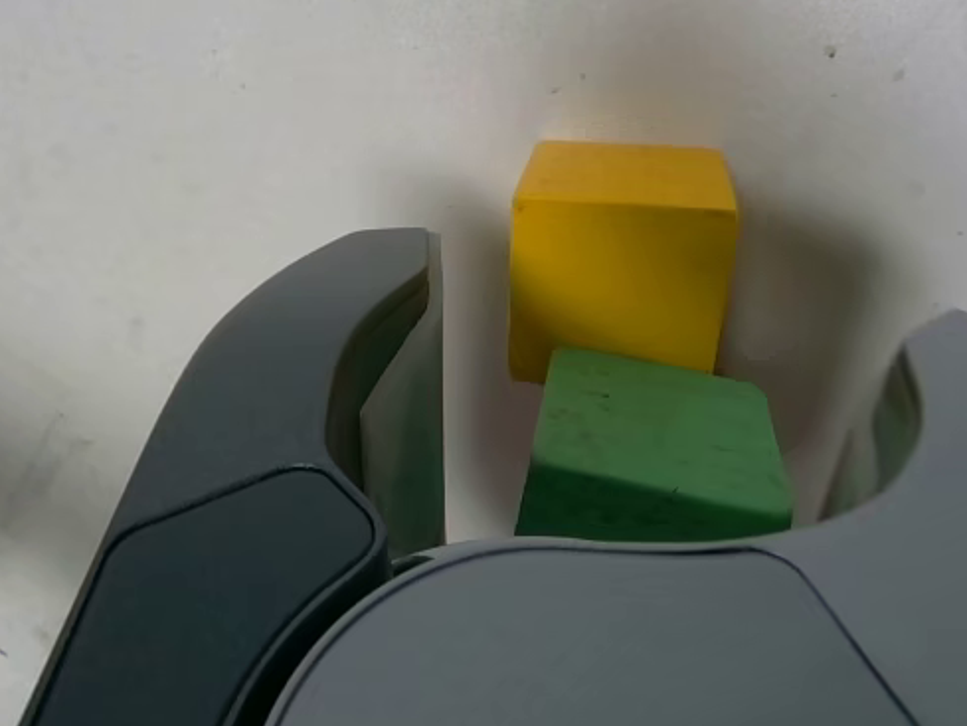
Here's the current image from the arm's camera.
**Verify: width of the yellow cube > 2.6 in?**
no

